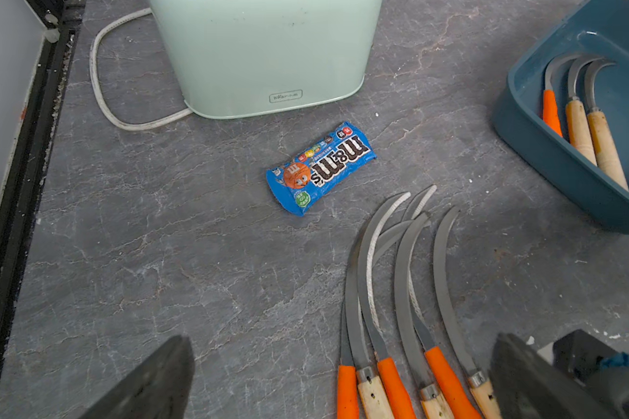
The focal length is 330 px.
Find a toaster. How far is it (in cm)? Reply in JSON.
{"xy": [267, 41], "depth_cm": 30.5}
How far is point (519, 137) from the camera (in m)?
0.41
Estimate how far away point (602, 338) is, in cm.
33.9
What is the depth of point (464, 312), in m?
0.33
